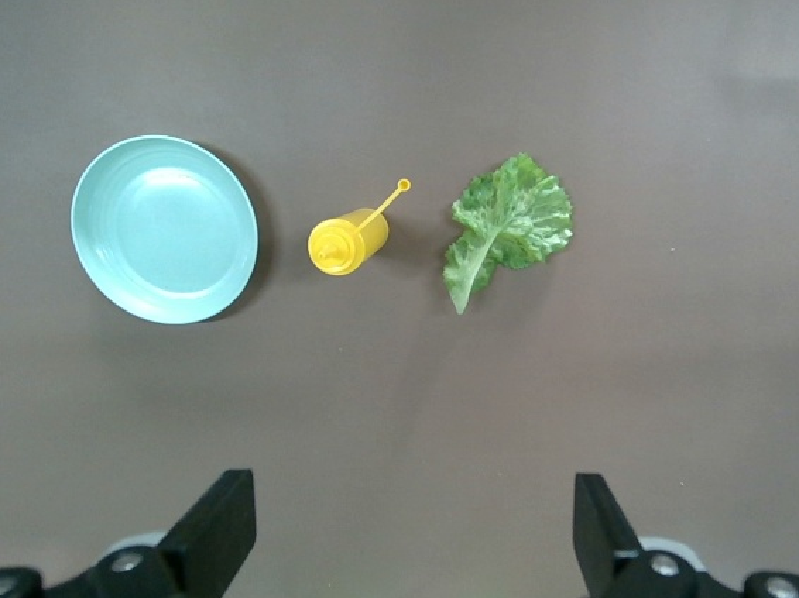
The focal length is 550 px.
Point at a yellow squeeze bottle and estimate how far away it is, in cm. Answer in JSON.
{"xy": [343, 241], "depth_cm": 44.1}
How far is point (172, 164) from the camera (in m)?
0.571
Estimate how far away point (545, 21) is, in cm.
54.3
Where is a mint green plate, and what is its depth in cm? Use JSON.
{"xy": [164, 227], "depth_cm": 59.0}
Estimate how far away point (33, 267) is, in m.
0.609
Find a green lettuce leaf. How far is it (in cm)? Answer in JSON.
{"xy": [513, 210], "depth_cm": 56.7}
